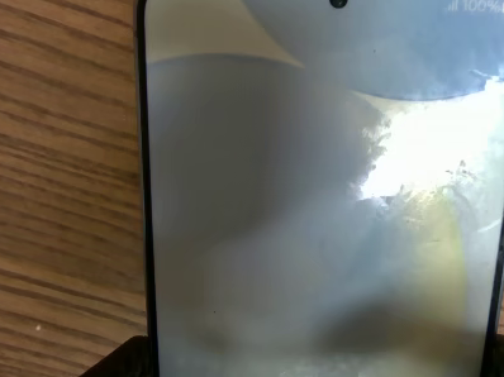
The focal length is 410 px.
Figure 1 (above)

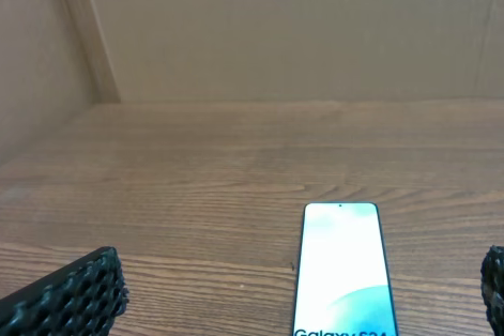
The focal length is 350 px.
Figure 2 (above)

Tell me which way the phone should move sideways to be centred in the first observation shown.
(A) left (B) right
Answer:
A
